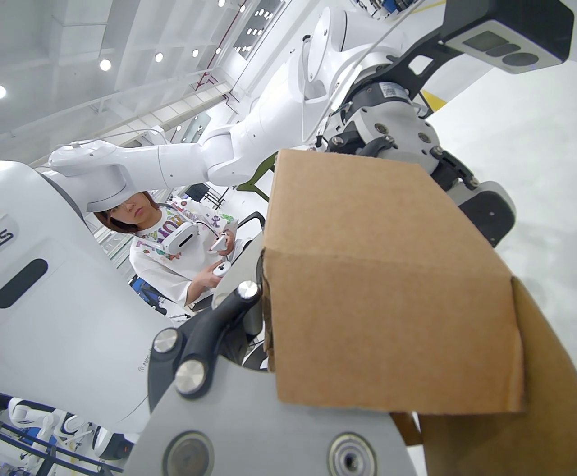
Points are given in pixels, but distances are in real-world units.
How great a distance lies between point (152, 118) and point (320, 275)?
6816 mm

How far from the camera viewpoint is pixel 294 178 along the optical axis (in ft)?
0.321

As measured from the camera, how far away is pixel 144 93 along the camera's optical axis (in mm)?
5083

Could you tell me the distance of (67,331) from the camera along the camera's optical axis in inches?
10.95

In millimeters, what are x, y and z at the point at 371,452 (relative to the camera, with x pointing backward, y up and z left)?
(-45, -52, -21)

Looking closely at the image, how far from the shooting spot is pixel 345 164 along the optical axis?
111 millimetres

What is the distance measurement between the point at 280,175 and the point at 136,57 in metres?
6.291

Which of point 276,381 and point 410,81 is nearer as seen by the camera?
point 276,381

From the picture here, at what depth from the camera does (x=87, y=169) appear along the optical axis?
39.0cm

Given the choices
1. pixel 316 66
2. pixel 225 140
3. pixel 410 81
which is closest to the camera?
pixel 410 81

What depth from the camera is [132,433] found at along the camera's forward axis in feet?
1.179

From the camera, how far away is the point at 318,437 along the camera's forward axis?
0.157 feet

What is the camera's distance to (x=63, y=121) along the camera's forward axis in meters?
3.728

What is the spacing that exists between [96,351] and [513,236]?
0.578 meters

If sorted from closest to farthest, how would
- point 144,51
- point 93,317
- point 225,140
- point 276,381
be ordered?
point 276,381, point 93,317, point 225,140, point 144,51

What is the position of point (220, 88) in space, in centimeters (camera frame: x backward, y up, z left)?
(-643.0, 421.4, 190.7)

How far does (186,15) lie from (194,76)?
1.689 meters

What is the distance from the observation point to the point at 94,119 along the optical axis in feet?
14.206

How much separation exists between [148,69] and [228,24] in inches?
104.20

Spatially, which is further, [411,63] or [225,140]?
[225,140]

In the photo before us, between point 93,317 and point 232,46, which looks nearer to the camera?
point 93,317

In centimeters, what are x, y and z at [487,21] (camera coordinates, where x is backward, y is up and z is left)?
(-8.5, 9.6, -9.6)

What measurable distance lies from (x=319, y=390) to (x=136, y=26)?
6.022 metres
